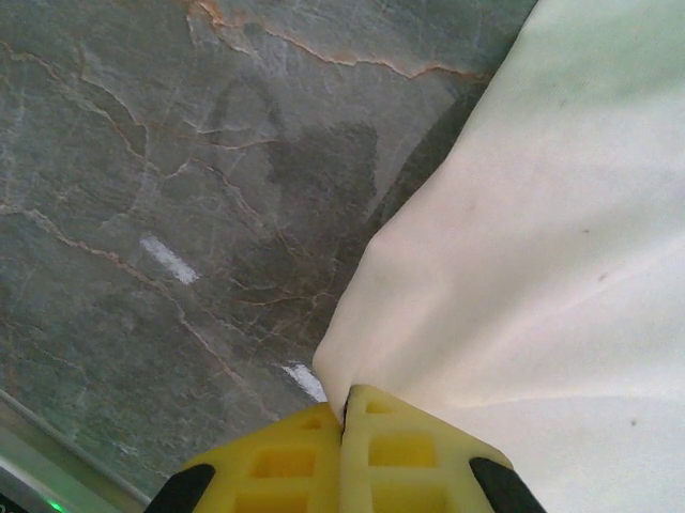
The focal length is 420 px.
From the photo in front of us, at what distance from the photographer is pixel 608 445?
0.132 meters

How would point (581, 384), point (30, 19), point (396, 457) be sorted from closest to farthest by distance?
point (396, 457) → point (30, 19) → point (581, 384)

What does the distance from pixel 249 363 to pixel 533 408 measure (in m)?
0.088

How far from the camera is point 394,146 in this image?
0.377 ft

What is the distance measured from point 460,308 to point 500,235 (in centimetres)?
2.4

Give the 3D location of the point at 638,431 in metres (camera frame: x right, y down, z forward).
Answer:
(0.095, 0.055, 0.132)

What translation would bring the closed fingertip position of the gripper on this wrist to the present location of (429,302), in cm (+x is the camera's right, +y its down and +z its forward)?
(2.5, -2.2, 2.8)

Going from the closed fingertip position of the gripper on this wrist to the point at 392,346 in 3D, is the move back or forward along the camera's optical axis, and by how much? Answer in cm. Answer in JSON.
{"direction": "forward", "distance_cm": 2.8}

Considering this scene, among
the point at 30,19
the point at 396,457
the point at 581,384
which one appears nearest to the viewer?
the point at 396,457

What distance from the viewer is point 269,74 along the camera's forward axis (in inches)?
4.33

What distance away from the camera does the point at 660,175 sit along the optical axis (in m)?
0.116

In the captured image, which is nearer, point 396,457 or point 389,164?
point 396,457

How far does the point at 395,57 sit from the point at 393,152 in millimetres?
24

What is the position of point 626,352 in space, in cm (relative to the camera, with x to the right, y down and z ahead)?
(8.7, 2.8, 12.5)

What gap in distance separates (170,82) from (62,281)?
6.4cm

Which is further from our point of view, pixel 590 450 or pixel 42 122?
pixel 590 450

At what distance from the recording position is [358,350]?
0.115 meters

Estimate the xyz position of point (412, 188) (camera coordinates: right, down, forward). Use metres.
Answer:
(0.021, -0.019, 0.117)

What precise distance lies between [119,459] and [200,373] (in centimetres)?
4.0

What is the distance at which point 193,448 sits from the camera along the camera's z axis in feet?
0.433

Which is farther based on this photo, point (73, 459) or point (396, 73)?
point (73, 459)

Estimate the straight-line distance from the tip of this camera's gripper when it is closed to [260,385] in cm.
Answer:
4.3

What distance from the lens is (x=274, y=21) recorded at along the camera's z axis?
10.7 centimetres

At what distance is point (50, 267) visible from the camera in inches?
4.67

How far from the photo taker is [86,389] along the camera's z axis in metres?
0.127

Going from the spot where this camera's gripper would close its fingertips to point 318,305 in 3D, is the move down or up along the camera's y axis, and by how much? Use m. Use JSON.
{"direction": "up", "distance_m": 0.021}

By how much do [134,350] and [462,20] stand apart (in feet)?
0.427
